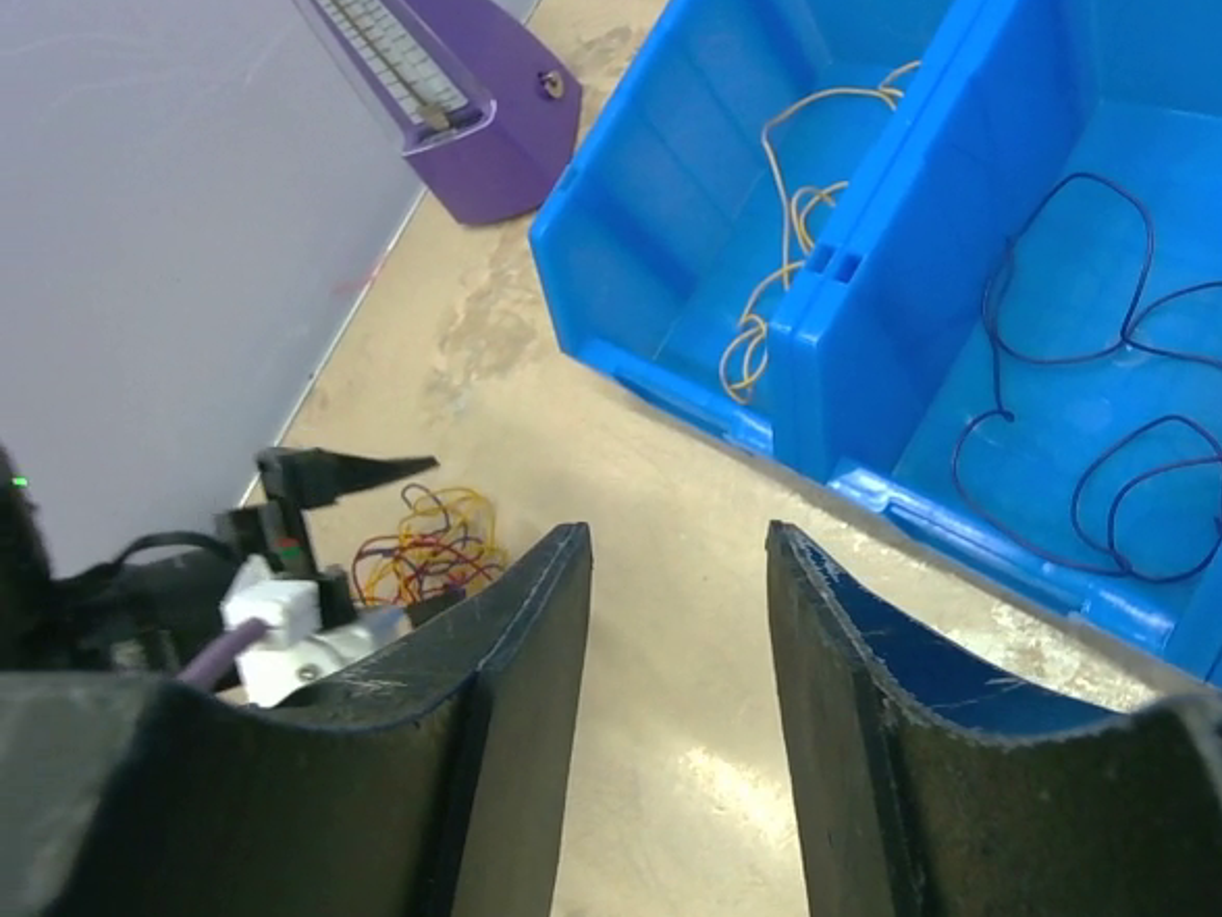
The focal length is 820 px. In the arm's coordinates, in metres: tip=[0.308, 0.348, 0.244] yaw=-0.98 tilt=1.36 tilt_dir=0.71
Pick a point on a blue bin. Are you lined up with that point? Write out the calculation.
Blue bin: at (1152, 61)
Where the gripper would land if lowered straight down: (956, 702)
Error right in the picture ≈ 0.127 m
Error up in the picture ≈ 0.243 m
Picture right, in the arm's axes = (cos(yaw), sin(yaw)) = (cos(-0.98), sin(-0.98)) = (0.557, -0.830)
Picture up, in the arm's axes = (-sin(yaw), cos(yaw)) = (0.830, 0.557)
Move = error right · picture right + error up · picture up = 0.127 · (0.557, -0.830) + 0.243 · (0.830, 0.557) = (0.272, 0.030) m
New position = tip + move = (0.308, 0.348) + (0.272, 0.030) = (0.580, 0.378) m
Length of the move = √(0.272² + 0.030²) = 0.274 m
Lined up (within 0.02 m)? 0.274 ≥ 0.02, so no
